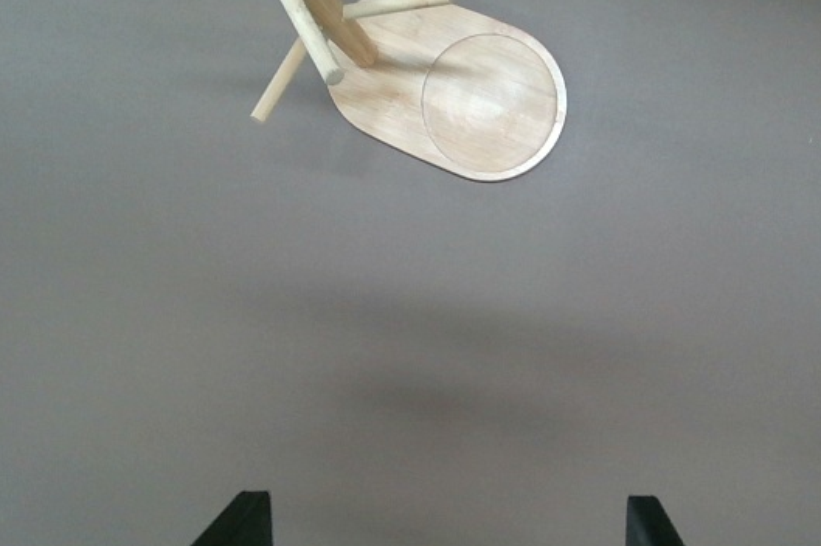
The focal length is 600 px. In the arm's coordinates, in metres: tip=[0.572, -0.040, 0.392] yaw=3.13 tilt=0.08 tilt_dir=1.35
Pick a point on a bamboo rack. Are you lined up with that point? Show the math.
Bamboo rack: pixel (471, 103)
Spot straight below the gripper: (485, 274)
Gap right in the picture ≈ -0.009 m
Gap up in the picture ≈ 0.154 m
Picture right, in the arm's axes = (cos(yaw), sin(yaw)) = (cos(3.13), sin(3.13)) = (-1.000, 0.012)
Picture up, in the arm's axes = (-sin(yaw), cos(yaw)) = (-0.012, -1.000)
Move = gap right × picture right + gap up × picture up = -0.009 × (-1.000, 0.012) + 0.154 × (-0.012, -1.000) = (0.007, -0.154) m
Goal = tip + move = (0.572, -0.040) + (0.007, -0.154) = (0.579, -0.194) m
Length of the move = √(0.007² + (-0.154)²) = 0.154 m
Lined up (within 0.02 m)? 0.154 ≥ 0.02, so no
